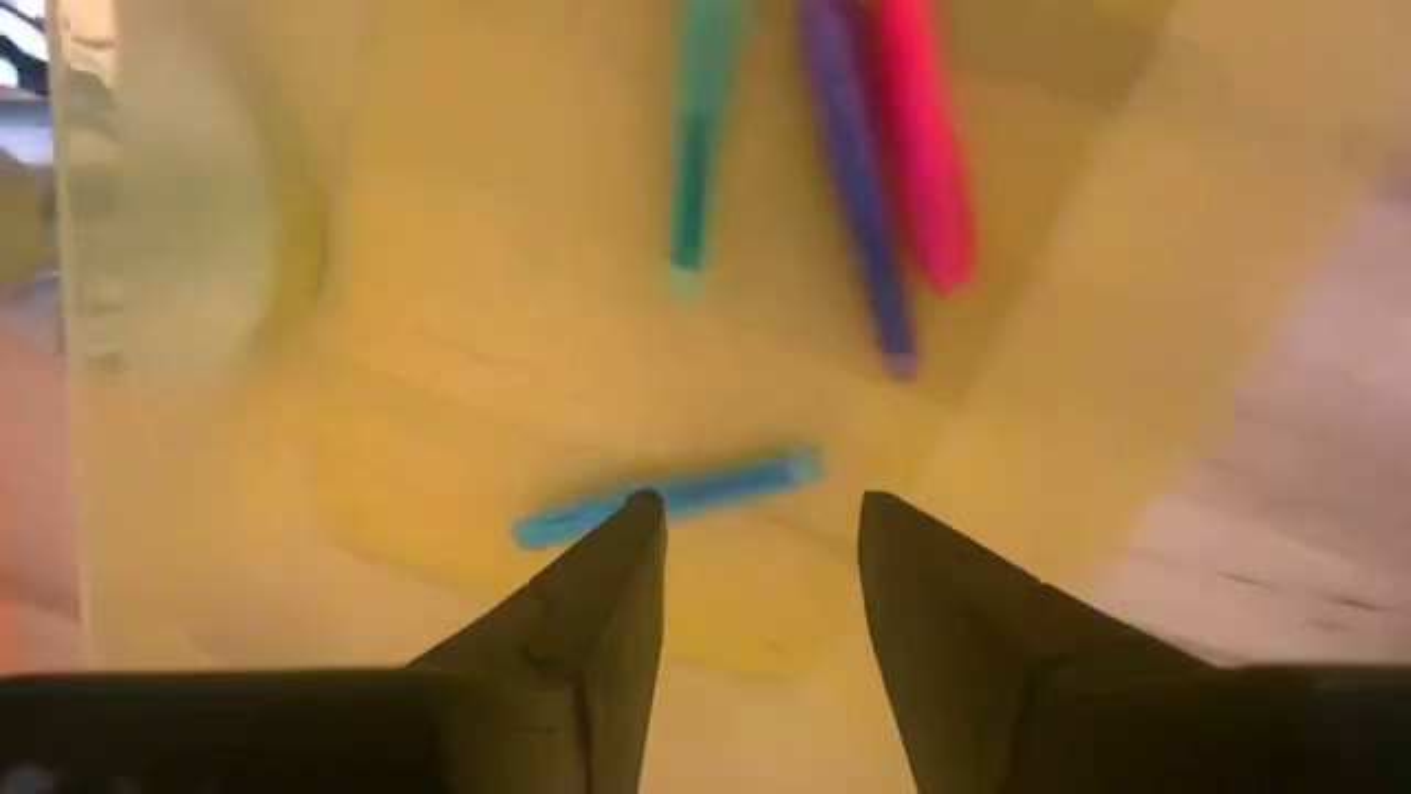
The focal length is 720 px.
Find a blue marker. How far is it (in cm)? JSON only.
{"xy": [697, 495], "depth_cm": 19.8}
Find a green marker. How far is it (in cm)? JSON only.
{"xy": [697, 106], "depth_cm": 16.2}
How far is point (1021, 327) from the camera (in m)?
0.175
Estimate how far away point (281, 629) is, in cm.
24.2
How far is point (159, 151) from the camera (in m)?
0.168
